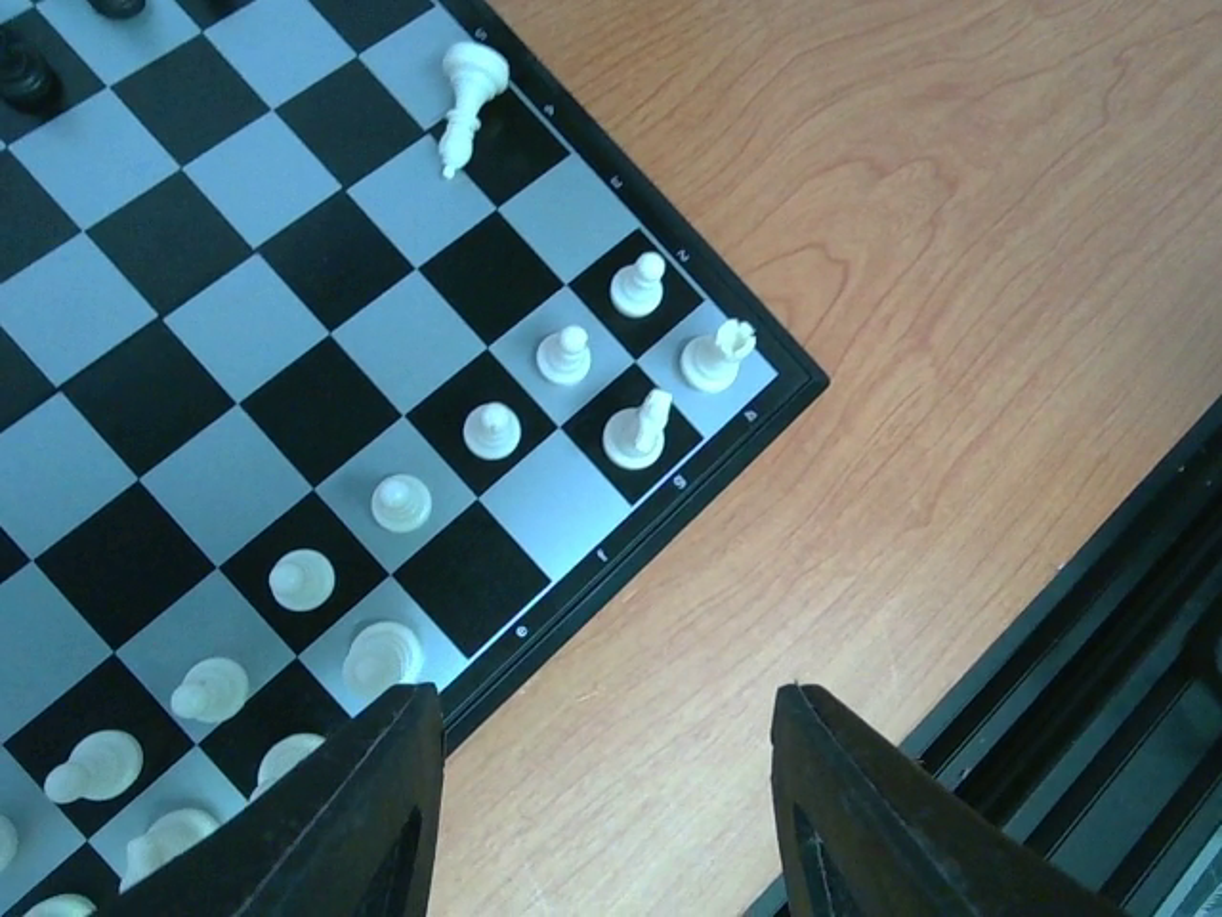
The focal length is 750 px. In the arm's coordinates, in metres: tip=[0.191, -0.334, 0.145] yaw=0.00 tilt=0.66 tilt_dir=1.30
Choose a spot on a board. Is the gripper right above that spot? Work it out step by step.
Board: at (260, 316)
Going straight down, the gripper lands at: (524, 667)
Error right in the picture ≈ -0.076 m
Error up in the picture ≈ 0.096 m
Picture right, in the arm's axes = (cos(yaw), sin(yaw)) = (cos(0.00), sin(0.00)) = (1.000, 0.000)
Picture up, in the arm's axes = (-sin(yaw), cos(yaw)) = (0.000, 1.000)
Move = error right × picture right + error up × picture up = -0.076 × (1.000, 0.000) + 0.096 × (0.000, 1.000) = (-0.076, 0.096) m
New position = tip + move = (0.191, -0.334) + (-0.076, 0.096) = (0.115, -0.238) m
Distance to move = √((-0.076)² + 0.096²) = 0.122 m
Lined up (within 0.02 m)? 0.122 ≥ 0.02, so no
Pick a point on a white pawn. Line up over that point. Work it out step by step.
White pawn: at (104, 765)
Going straight down, the gripper lands at: (524, 667)
Error right in the picture ≈ -0.101 m
Error up in the picture ≈ -0.022 m
Picture right, in the arm's axes = (cos(yaw), sin(yaw)) = (cos(0.00), sin(0.00)) = (1.000, 0.000)
Picture up, in the arm's axes = (-sin(yaw), cos(yaw)) = (0.000, 1.000)
Move = error right × picture right + error up × picture up = -0.101 × (1.000, 0.000) + (-0.022) × (0.000, 1.000) = (-0.101, -0.022) m
New position = tip + move = (0.191, -0.334) + (-0.101, -0.022) = (0.090, -0.356) m
Distance to move = √((-0.101)² + (-0.022)²) = 0.103 m
Lined up before the move (within 0.02 m)? 0.103 ≥ 0.02, so no
